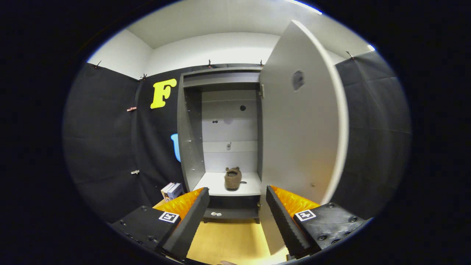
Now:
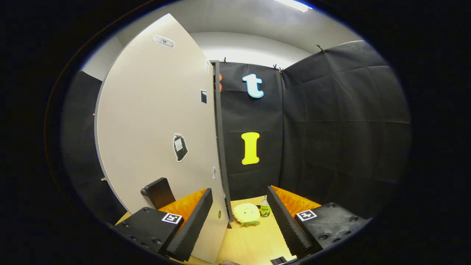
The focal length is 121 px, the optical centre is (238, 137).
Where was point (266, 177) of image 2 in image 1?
hidden
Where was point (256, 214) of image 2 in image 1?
hidden
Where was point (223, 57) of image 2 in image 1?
[260, 58]
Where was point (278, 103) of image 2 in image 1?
hidden
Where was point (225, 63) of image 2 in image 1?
[263, 64]
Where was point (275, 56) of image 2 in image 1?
hidden
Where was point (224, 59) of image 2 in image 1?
[262, 61]
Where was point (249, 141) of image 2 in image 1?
hidden
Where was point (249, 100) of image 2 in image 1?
hidden
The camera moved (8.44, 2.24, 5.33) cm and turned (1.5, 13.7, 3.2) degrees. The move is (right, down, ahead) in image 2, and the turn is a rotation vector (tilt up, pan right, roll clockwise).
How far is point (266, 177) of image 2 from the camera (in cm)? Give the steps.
Same point in image 1: hidden, so can't triangulate
Estimated depth ≈ 105.0 cm
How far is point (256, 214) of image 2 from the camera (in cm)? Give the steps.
Same point in image 1: hidden, so can't triangulate
Estimated depth ≈ 54.7 cm
